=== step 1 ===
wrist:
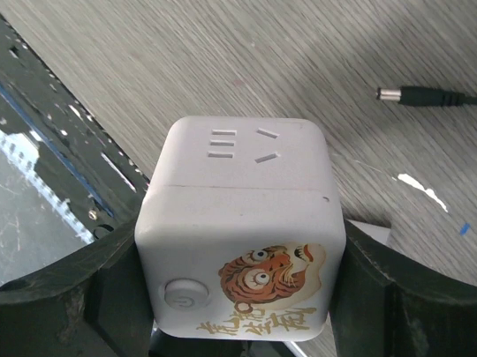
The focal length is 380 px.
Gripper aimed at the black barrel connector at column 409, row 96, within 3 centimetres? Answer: no
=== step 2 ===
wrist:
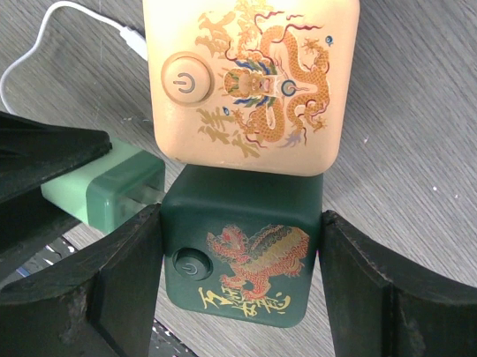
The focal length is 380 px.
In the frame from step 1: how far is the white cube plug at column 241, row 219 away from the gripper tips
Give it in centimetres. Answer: The gap between the jaw tips and the white cube plug at column 241, row 219 is about 5.2 centimetres.
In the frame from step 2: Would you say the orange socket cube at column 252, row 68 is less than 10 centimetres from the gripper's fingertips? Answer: yes
